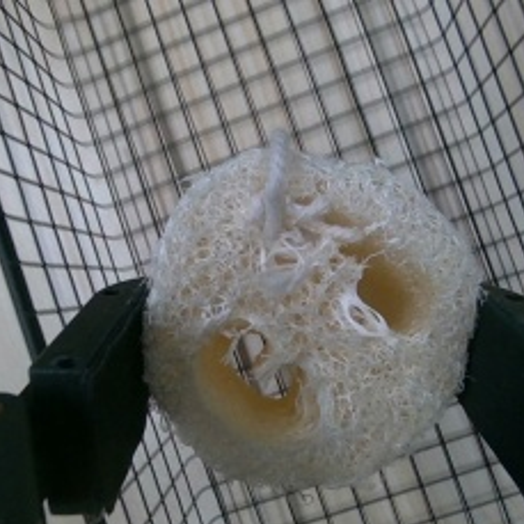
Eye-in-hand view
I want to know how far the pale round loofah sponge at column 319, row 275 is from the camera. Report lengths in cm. Relative to the camera, the pale round loofah sponge at column 319, row 275 sits at a depth of 8.2 cm.
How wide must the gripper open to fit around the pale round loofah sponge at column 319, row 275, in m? The pale round loofah sponge at column 319, row 275 is approximately 0.057 m in width.
